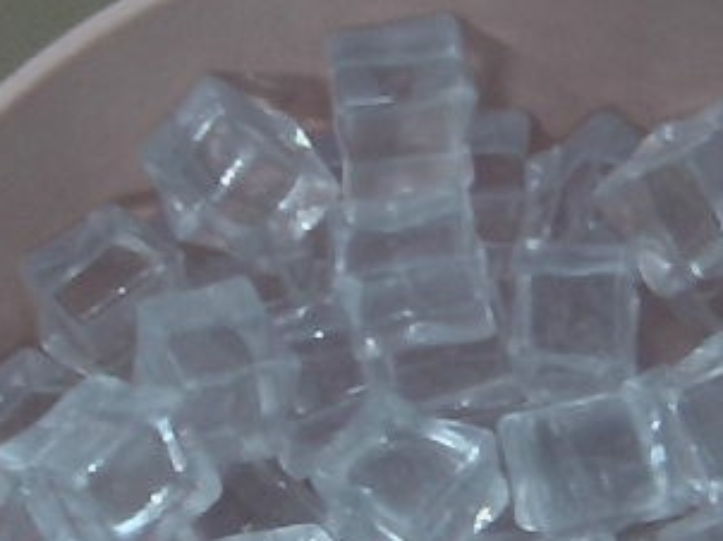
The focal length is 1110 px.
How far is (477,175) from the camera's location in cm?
20.0

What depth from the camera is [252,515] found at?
193 mm

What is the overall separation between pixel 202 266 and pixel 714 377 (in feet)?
0.299

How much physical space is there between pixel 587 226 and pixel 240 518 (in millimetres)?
81

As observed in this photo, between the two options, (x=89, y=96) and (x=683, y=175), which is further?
(x=683, y=175)

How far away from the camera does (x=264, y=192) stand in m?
0.191

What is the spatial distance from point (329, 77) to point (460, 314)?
0.152ft

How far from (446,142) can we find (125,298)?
2.40 inches

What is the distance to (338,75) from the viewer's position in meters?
0.188

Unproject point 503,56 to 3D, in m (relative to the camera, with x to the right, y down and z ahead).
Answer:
(0.024, -0.036, 0.194)

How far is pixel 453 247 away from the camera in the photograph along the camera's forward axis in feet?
0.637

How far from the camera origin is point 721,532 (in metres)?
0.191

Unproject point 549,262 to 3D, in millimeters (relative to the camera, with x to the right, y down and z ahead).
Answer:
(33, -1, 199)

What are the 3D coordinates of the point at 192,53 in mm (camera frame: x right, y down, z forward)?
(-26, -33, 176)

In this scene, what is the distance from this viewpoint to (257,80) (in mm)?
187

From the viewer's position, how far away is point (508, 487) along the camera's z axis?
0.628 ft

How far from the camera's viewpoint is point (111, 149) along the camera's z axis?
18.3 cm
